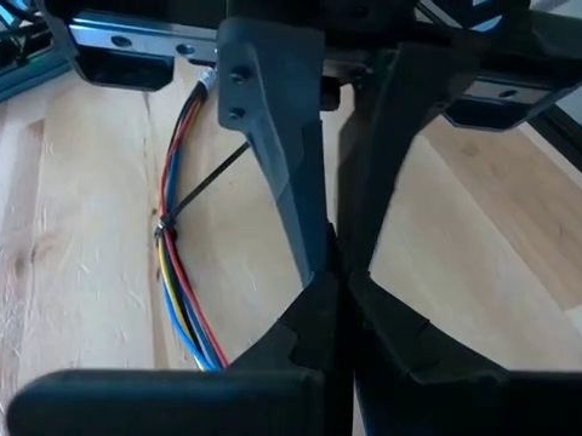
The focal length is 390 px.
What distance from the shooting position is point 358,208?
117 mm

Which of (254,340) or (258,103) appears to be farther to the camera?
(254,340)

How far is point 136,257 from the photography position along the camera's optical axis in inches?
9.50

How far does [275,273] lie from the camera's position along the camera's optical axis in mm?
210

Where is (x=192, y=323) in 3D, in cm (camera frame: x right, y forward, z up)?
(-5.1, 20.5, -5.5)

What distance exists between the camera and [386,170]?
0.119m

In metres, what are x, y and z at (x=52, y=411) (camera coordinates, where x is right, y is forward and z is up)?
(-0.021, 0.035, -0.017)

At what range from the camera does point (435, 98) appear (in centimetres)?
11.9

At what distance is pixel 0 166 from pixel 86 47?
267 millimetres

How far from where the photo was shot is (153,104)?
1.067ft

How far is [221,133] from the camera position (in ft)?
0.930

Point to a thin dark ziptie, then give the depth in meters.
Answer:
(206, 182), 0.259 meters

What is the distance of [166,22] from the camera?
122mm

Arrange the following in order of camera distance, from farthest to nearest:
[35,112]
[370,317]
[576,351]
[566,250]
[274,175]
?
[35,112], [566,250], [576,351], [274,175], [370,317]

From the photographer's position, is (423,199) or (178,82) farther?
(178,82)

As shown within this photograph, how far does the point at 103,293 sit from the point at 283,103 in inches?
7.02

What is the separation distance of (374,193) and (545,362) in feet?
0.357

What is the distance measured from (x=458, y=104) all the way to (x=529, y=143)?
0.236 feet

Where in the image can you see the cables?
(170, 267)
